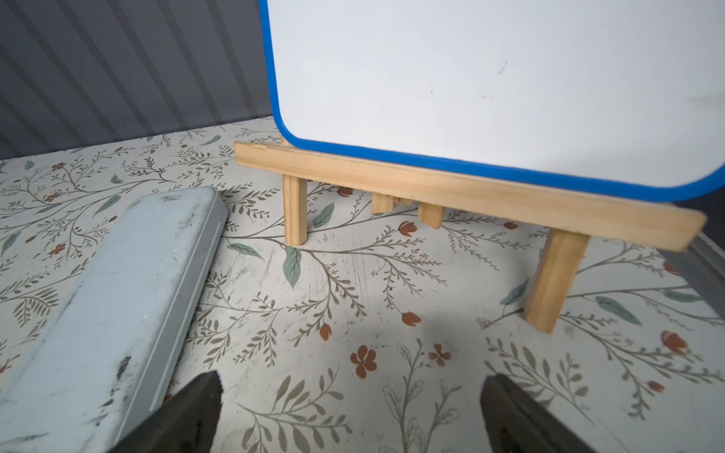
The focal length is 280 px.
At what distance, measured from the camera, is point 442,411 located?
0.149 metres

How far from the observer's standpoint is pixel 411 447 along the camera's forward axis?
0.141 m

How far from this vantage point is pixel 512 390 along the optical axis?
0.268ft

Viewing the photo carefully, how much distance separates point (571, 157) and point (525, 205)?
0.083 feet

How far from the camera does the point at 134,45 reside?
0.352 meters

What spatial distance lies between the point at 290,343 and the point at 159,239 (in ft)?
0.422

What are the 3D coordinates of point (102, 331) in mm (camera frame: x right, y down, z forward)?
(-160, 60, 164)

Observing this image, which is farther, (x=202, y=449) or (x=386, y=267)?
(x=386, y=267)

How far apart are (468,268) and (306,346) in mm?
124

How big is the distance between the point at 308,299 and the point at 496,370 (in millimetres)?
126

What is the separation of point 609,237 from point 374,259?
5.41 inches

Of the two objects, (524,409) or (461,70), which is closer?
(524,409)

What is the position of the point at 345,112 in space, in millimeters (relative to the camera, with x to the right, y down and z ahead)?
(-10, -58, 152)

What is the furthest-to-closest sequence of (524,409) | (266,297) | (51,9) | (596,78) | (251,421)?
(51,9) > (266,297) > (251,421) > (596,78) > (524,409)

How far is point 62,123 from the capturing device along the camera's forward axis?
0.407 m

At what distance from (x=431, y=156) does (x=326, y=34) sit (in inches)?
3.05

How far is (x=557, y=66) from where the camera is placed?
10.9 centimetres

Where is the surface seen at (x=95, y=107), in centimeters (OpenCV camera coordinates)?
(-39.4, -16.3, 39.7)

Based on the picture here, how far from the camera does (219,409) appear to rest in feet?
0.305

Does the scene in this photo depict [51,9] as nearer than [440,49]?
No

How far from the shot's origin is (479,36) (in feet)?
0.377

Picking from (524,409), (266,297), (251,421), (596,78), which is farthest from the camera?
(266,297)

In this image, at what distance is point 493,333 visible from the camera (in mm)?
173
